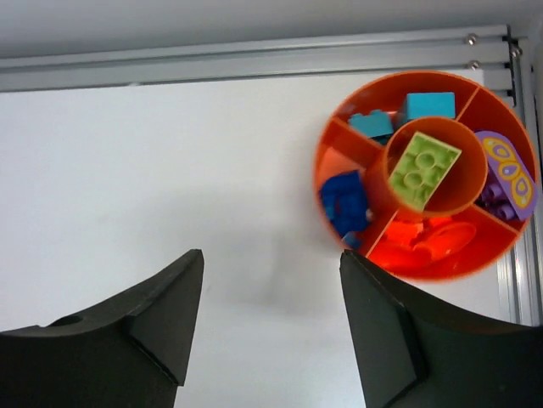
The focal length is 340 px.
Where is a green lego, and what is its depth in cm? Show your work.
Pixel: (424, 171)
Edges: (401, 157), (441, 181)
Size in the image = sqrt((441 - 401)**2 + (181 - 157)**2) = 47 px
True size ~ 3.2 cm
Depth = focal length * true size / size in the image = 340 * 3.2 / 47 = 23.1 cm
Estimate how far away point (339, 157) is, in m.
0.297
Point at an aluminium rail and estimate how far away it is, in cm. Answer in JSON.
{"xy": [254, 64], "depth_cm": 35.3}
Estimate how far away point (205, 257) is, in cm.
33.0
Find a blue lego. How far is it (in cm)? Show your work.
Pixel: (344, 202)
Edges: (327, 217), (367, 205)
Size in the image = sqrt((367 - 327)**2 + (217 - 205)**2) = 42 px
True size ~ 3.4 cm
Depth = focal length * true size / size in the image = 340 * 3.4 / 42 = 27.5 cm
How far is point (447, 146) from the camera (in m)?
0.213
